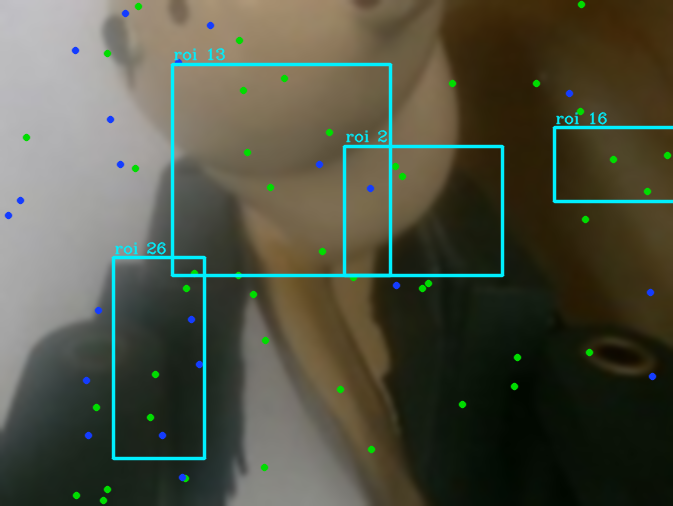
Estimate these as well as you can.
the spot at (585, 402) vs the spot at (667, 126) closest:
The spot at (585, 402).
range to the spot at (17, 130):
15.8 centimetres.
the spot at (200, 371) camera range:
8.0 centimetres.
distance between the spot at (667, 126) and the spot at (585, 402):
7.4 centimetres.
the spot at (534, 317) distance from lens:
8.0 centimetres.
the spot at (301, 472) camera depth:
15.3 centimetres.
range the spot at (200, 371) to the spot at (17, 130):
9.9 centimetres.
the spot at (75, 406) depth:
6.6 centimetres.
